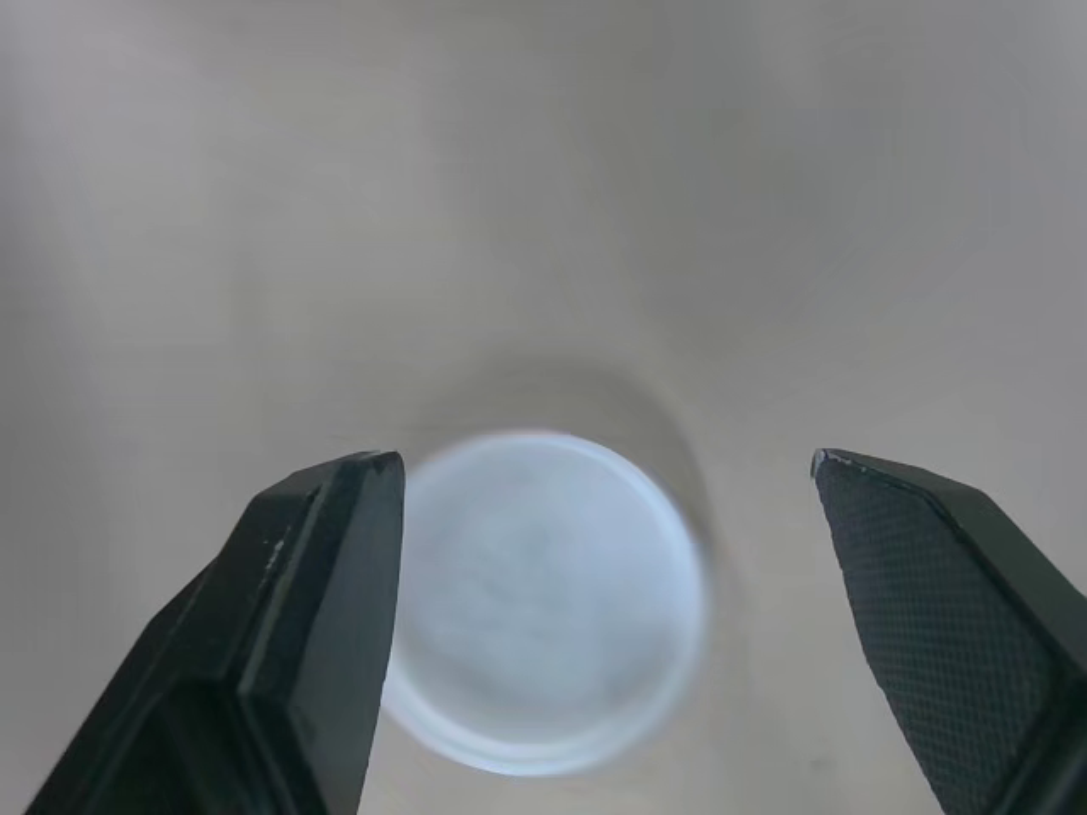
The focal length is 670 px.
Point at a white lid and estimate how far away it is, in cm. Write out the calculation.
Location: (549, 635)
Opposite edges: (529, 775), (568, 437)
Size in the image = √((568 − 529)² + (775 − 437)²) = 340 px
Actual size ≈ 6.6 cm
Distance from the camera = focal length × actual size / size in the image = 670 × 6.6 / 340 = 13.0 cm
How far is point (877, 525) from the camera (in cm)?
8.3
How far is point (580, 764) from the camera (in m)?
0.125
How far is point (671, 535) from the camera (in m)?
0.134
